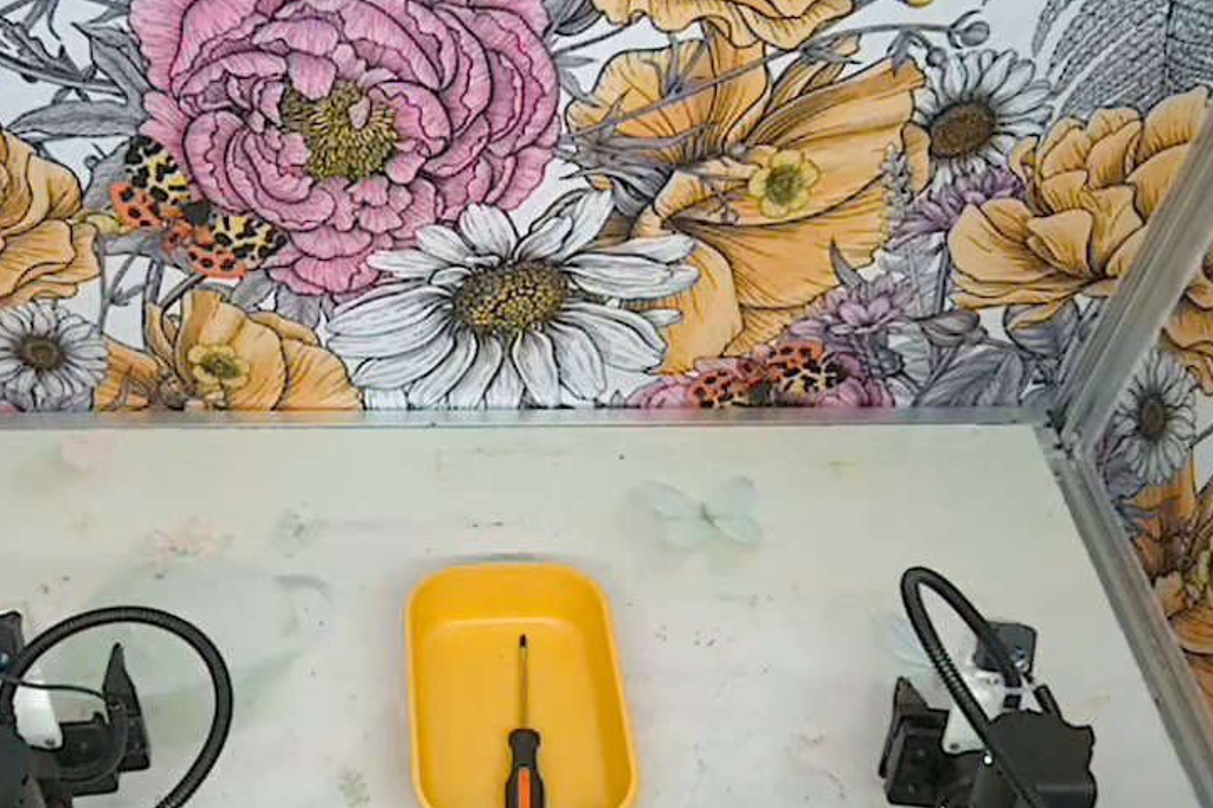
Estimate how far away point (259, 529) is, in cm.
116.8
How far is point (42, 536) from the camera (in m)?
1.154
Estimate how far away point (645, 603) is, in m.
1.119
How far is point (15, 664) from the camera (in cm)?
74.5
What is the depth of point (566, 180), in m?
1.083
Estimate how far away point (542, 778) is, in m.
0.977
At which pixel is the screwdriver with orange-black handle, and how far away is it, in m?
(525, 807), 0.944 m
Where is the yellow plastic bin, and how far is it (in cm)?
(465, 662), 105.4 cm
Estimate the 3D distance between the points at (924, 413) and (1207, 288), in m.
0.274
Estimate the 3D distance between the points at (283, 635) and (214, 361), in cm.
30.5
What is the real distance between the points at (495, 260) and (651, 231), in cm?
13.9
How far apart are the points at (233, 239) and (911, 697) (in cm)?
67.1
